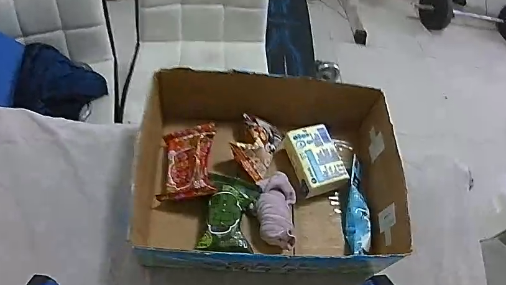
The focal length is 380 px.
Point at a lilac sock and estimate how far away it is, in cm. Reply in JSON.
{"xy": [276, 211], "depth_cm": 50.7}
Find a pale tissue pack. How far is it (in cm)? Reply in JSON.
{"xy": [316, 160], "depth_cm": 53.3}
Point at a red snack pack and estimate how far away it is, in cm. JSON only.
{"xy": [187, 161], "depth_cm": 55.4}
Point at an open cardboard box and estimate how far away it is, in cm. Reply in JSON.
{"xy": [388, 150], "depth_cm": 50.0}
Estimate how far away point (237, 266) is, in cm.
47.7
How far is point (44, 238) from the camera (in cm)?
50.8
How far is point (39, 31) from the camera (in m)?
0.993
